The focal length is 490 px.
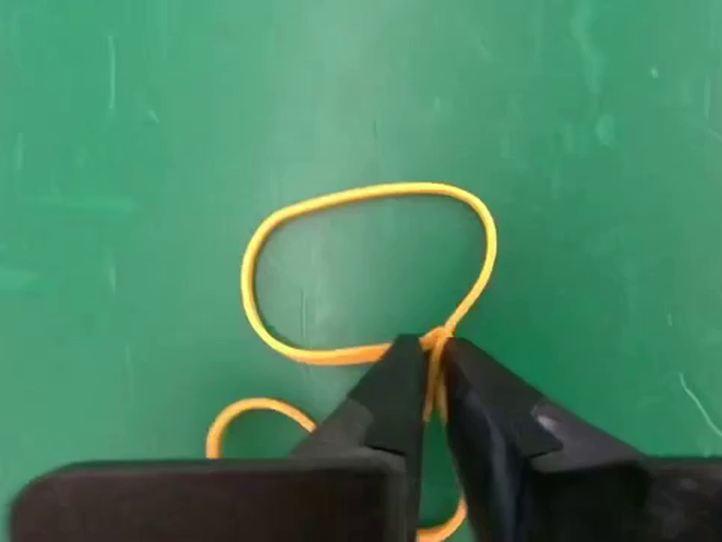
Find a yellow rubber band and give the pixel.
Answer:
(352, 271)

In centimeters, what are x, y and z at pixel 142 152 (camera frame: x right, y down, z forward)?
(-5.2, -2.8, 11.9)

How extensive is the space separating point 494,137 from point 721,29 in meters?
0.057

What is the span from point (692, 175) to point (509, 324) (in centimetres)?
5.2

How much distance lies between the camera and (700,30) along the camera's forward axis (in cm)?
10.6

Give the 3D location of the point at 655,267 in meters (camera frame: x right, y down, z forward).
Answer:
(0.064, -0.001, 0.103)

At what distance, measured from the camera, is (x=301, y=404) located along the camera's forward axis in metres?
0.109

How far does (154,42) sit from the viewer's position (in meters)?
0.121

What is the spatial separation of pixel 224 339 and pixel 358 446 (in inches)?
2.40

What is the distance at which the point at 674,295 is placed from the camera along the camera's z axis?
102 mm

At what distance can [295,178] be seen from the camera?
11.4 centimetres

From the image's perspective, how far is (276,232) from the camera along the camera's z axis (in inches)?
4.46

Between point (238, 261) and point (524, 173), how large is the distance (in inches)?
2.67

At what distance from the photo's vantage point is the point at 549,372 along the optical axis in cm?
10.4

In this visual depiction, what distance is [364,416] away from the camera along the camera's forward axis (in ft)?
0.224
